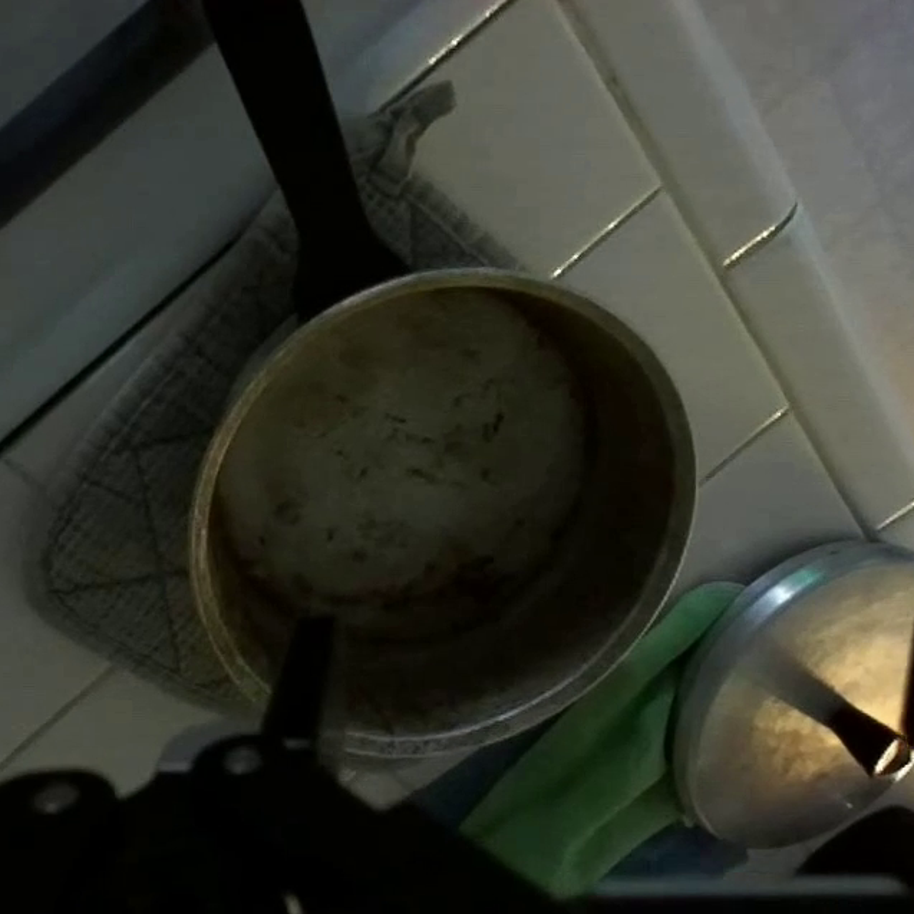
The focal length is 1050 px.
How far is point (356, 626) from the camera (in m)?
0.393
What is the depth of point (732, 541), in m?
0.445
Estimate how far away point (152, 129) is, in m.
0.318
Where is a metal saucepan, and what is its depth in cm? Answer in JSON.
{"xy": [439, 458], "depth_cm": 37.7}
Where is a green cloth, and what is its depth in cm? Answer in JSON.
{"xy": [583, 802], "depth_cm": 42.7}
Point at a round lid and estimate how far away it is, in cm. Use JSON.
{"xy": [762, 781], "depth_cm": 46.2}
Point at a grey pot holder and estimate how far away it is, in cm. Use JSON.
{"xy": [122, 553], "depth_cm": 36.2}
